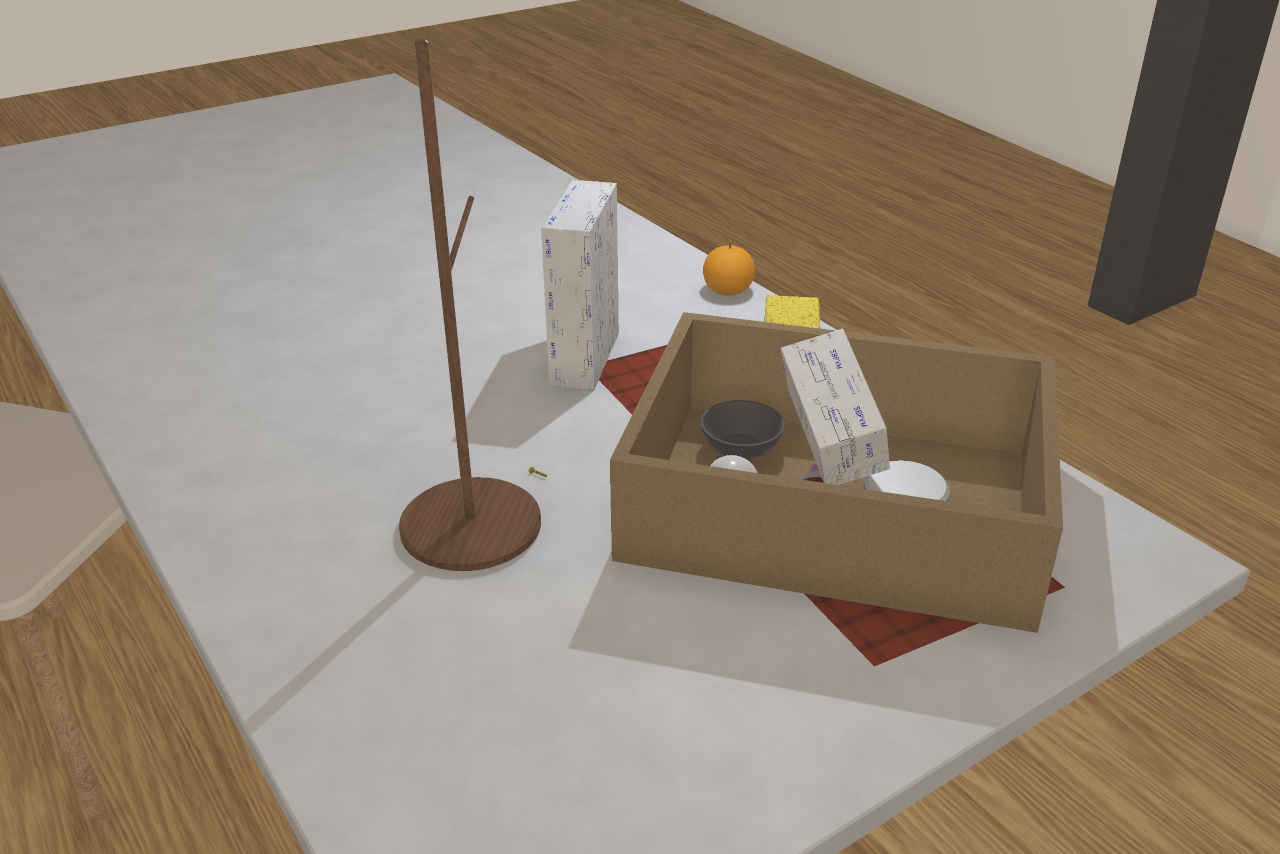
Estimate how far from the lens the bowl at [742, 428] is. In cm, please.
I'd say 134.0 centimeters.

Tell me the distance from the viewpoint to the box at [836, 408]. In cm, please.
About 114.0 centimeters from the camera.

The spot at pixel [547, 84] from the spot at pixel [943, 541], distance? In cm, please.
I get 420.2 centimeters.

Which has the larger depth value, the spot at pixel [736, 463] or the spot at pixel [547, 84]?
The spot at pixel [547, 84], it's more distant.

